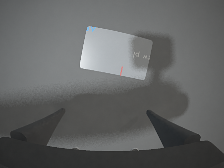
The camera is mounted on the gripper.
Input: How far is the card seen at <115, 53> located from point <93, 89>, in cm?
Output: 5.5 centimetres
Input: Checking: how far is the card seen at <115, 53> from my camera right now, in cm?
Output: 15.5 centimetres
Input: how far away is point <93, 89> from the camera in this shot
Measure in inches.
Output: 6.4 inches
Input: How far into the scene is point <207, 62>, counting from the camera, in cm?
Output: 16.9 centimetres
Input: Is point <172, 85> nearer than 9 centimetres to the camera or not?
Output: No
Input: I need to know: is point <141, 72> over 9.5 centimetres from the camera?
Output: Yes
